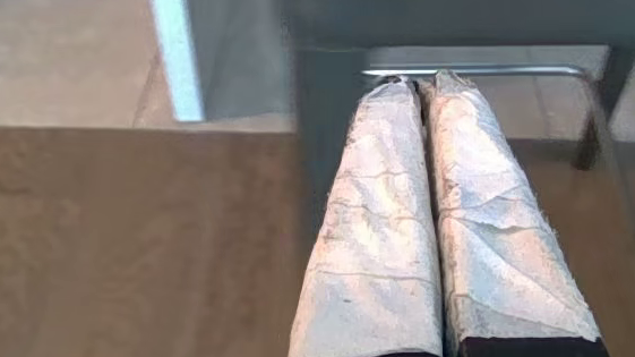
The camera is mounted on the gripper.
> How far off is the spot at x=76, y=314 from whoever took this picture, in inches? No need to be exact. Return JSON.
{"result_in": 33}
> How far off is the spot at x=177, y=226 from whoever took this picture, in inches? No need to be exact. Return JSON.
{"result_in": 36}
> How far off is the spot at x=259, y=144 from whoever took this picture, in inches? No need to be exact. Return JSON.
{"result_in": 40}
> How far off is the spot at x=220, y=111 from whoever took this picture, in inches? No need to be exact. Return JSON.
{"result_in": 42}
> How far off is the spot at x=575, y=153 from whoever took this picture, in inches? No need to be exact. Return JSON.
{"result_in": 39}
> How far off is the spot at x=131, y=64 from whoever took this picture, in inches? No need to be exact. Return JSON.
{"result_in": 45}
